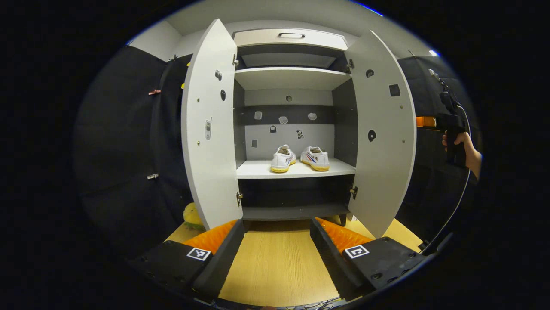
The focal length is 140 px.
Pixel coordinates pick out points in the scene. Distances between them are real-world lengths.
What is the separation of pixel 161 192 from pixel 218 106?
94.3 cm

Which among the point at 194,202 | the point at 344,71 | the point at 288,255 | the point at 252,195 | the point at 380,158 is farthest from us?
the point at 252,195

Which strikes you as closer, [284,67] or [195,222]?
[284,67]

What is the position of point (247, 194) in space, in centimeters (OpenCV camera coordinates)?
(-14.4, 22.5, 68.3)

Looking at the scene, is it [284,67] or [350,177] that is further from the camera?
[350,177]

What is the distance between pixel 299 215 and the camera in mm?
493

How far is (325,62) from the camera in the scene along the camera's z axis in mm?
552

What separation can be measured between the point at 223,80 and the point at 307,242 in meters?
0.729

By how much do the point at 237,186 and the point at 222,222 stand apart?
187mm

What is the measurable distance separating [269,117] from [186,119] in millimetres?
560

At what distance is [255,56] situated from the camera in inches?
20.56

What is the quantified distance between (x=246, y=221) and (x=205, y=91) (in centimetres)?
56.1

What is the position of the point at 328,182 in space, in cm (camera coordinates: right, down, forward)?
(31.3, 17.0, 75.4)

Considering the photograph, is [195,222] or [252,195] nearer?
[195,222]

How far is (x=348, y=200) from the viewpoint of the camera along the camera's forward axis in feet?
1.656

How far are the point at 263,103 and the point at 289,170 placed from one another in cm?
44.3

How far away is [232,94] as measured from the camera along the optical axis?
0.417 metres

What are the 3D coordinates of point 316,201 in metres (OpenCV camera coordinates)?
(0.192, 0.237, 0.588)

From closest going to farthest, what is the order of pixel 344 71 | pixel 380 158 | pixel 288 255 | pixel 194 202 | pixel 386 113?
pixel 194 202
pixel 386 113
pixel 380 158
pixel 288 255
pixel 344 71

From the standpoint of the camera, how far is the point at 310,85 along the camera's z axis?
2.021ft

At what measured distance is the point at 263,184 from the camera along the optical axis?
0.766 m

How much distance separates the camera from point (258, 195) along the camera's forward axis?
681 mm

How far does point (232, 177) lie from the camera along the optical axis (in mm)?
434
